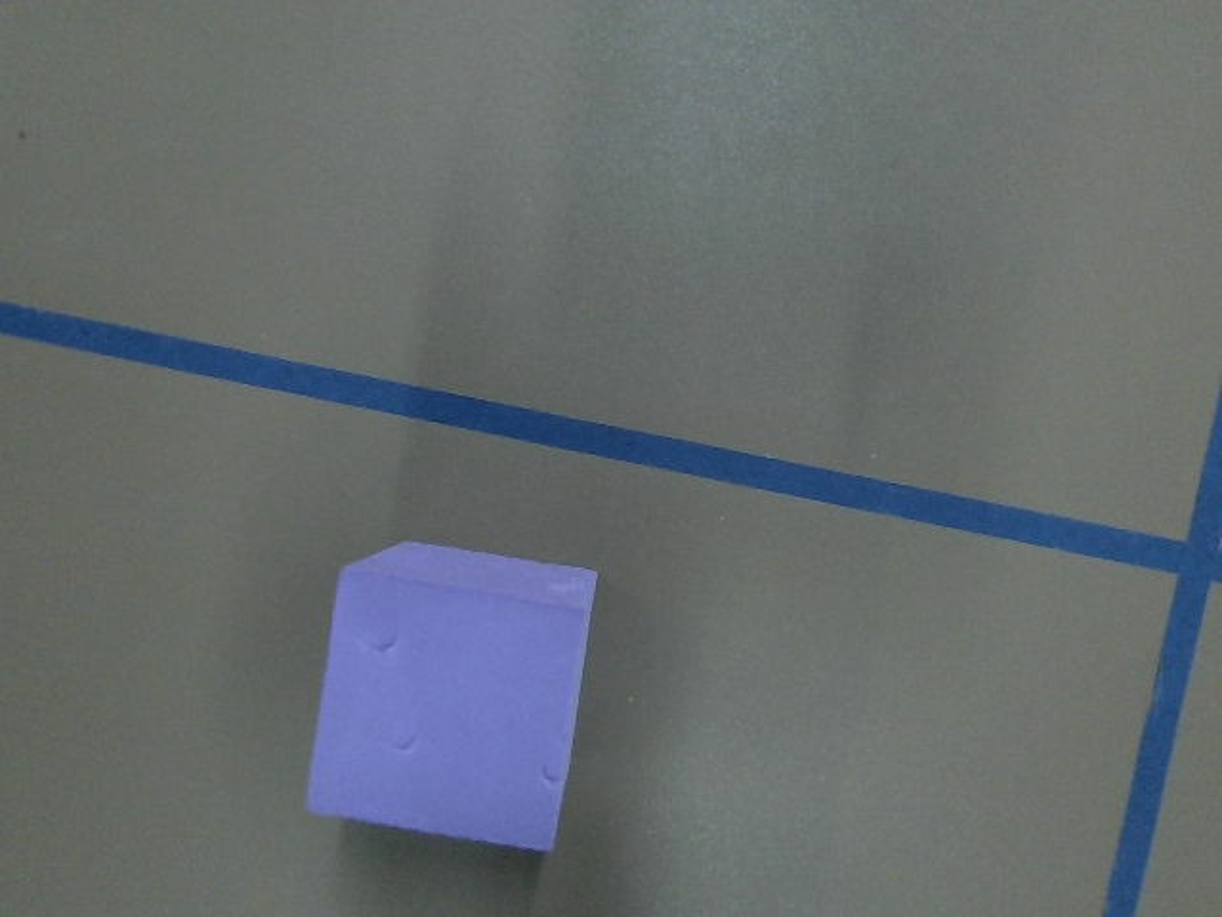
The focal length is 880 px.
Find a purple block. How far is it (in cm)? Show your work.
Position in the image: (447, 717)
Opposite edges: (428, 832), (472, 553)
Size in pixels = √((472 − 428)² + (832 − 553)²) = 282 px
Actual size ≈ 7.5 cm
Distance from the camera = focal length × actual size / size in pixels = 880 × 7.5 / 282 = 23.4 cm
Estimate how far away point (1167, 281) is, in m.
0.27
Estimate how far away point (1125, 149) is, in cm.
26.7
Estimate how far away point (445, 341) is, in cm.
27.2
